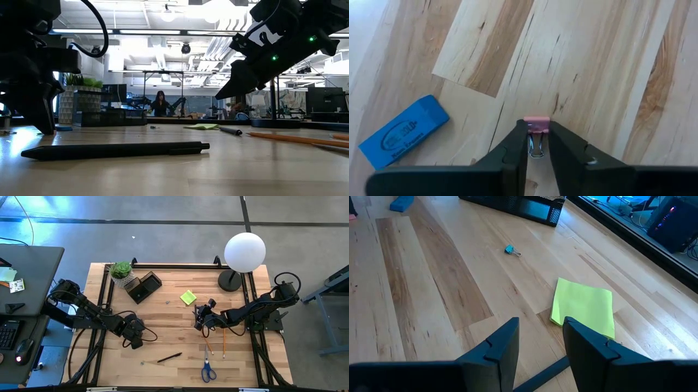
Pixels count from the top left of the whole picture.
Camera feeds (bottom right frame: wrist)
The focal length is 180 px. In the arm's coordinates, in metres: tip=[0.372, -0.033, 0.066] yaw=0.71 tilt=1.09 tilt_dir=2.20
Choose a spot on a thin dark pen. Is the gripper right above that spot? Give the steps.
Thin dark pen: pixel (541, 374)
Going straight down, the gripper lands at: (525, 368)
Error right in the picture ~ 0.015 m
Error up in the picture ~ -0.005 m
Picture right, in the arm's axes = (cos(yaw), sin(yaw)) = (cos(0.71), sin(0.71)) = (0.758, 0.652)
Picture up, in the arm's axes = (-sin(yaw), cos(yaw)) = (-0.652, 0.758)
Move = error right * picture right + error up * picture up = 0.015 * (0.758, 0.652) + (-0.005) * (-0.652, 0.758) = (0.015, 0.006) m
Goal = tip + move = (0.372, -0.033) + (0.015, 0.006) = (0.387, -0.027) m
Length of the move = sqrt(0.015**2 + 0.006**2) = 0.016 m
Lined up (within 0.02 m)? 0.016 < 0.02, so yes
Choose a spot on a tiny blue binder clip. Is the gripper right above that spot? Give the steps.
Tiny blue binder clip: pixel (510, 249)
Going straight down, the gripper lands at: (525, 368)
Error right in the picture ~ -0.026 m
Error up in the picture ~ 0.172 m
Picture right, in the arm's axes = (cos(yaw), sin(yaw)) = (cos(0.71), sin(0.71)) = (0.758, 0.652)
Picture up, in the arm's axes = (-sin(yaw), cos(yaw)) = (-0.652, 0.758)
Move = error right * picture right + error up * picture up = -0.026 * (0.758, 0.652) + 0.172 * (-0.652, 0.758) = (-0.132, 0.113) m
Goal = tip + move = (0.372, -0.033) + (-0.132, 0.113) = (0.240, 0.080) m
Length of the move = sqrt((-0.132)**2 + 0.113**2) = 0.174 m
Lined up (within 0.02 m)? 0.174 >= 0.02, so no
